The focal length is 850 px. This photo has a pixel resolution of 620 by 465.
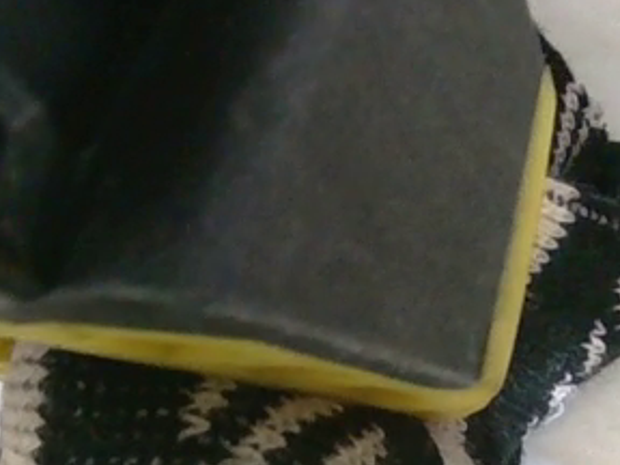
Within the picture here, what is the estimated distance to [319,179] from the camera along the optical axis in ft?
0.159

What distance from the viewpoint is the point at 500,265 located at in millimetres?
72

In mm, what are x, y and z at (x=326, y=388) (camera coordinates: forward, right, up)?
(68, 1, -13)

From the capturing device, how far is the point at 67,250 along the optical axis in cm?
4.1

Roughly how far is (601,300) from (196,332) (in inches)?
2.73

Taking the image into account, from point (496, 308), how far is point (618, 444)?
56 millimetres

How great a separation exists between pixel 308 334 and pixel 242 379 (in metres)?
0.022

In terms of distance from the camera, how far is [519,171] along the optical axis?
77 mm

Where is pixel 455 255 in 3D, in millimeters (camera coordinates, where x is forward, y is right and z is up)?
(65, 11, -2)

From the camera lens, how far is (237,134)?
45 millimetres

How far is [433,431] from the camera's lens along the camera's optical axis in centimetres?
8.5

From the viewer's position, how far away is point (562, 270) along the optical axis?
0.327ft

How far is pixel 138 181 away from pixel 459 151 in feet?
0.099

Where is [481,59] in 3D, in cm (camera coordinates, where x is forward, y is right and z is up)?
(7.0, 1.4, 1.4)

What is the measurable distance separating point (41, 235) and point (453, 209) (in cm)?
3.4

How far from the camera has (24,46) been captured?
4.0cm

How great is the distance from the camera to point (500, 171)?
0.073 m
